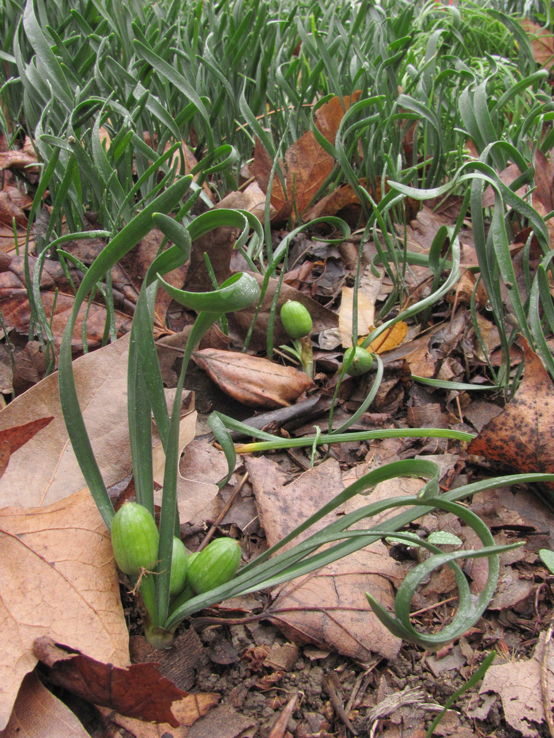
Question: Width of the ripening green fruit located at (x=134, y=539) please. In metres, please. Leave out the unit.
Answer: 0.013

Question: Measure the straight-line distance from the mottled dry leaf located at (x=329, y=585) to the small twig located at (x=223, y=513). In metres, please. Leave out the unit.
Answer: 0.051

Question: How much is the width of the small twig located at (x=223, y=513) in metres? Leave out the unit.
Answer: 0.002

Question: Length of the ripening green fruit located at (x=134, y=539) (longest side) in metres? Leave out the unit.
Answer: 0.021

